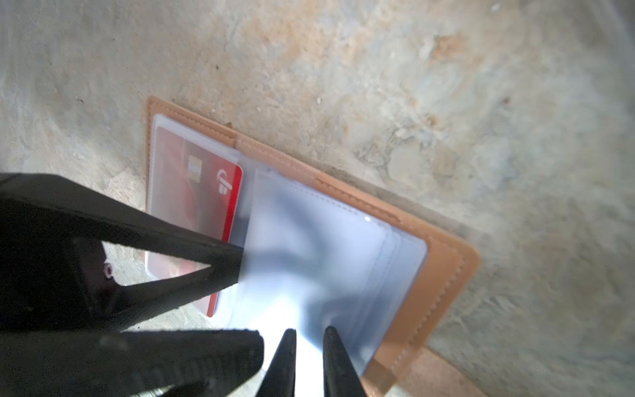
Find out if point (x=337, y=98) is farther than 16 cm from the camera
Answer in JSON.
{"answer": false}
please estimate depth for point (x=498, y=120)
Report lengths in centimeters. A rough figure will do. Answer in JSON.
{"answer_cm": 6}
Find the depth of point (x=456, y=58). Report lengths in centimeters. A rough figure will do. Answer in JSON.
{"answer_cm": 6}
Can you tell me which is farther away, point (x=128, y=169) or point (x=367, y=167)? Answer in JSON.
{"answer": "point (x=128, y=169)"}
Report the depth value at point (x=425, y=173). Report lengths in centimeters. A rough figure will do. Answer in JSON.
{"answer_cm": 7}
What's the straight distance from point (x=128, y=169) over to point (x=425, y=173)? Report lengths in centimeters. A rough figure will do. Answer in JSON.
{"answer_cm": 18}
